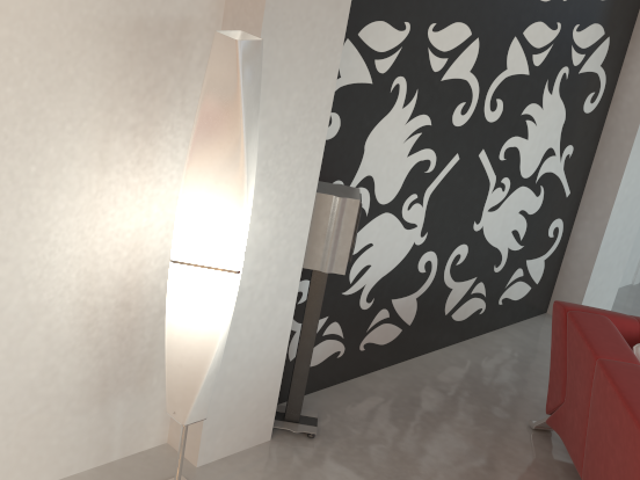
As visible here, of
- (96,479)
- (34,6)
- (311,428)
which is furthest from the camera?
(311,428)

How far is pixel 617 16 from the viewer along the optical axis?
5346mm

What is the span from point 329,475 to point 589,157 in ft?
8.38

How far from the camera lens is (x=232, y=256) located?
332 centimetres

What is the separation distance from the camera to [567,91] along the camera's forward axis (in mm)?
5297

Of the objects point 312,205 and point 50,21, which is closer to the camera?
point 50,21

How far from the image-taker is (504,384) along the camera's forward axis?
5200 mm

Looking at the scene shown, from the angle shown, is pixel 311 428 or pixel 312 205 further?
pixel 311 428

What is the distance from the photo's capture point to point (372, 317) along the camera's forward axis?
488 centimetres

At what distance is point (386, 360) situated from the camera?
16.8 feet

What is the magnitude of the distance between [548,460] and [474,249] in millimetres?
1199

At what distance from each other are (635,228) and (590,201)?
428mm

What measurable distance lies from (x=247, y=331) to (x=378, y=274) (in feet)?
3.27

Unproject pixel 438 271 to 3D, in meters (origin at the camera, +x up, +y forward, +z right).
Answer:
(-0.16, 5.13, 0.59)

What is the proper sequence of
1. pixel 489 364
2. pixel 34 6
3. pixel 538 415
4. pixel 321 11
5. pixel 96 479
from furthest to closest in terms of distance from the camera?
pixel 489 364, pixel 538 415, pixel 96 479, pixel 321 11, pixel 34 6

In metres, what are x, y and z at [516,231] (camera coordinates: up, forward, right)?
(0.04, 5.50, 1.05)

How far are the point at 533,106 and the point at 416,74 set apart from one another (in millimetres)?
975

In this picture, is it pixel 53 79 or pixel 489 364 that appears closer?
pixel 53 79

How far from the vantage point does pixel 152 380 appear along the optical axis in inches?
158

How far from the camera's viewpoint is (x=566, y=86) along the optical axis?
5269 mm

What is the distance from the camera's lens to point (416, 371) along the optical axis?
5.16 m

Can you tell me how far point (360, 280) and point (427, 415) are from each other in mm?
720

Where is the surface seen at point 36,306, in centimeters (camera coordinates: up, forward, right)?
(-23, 347, -96)
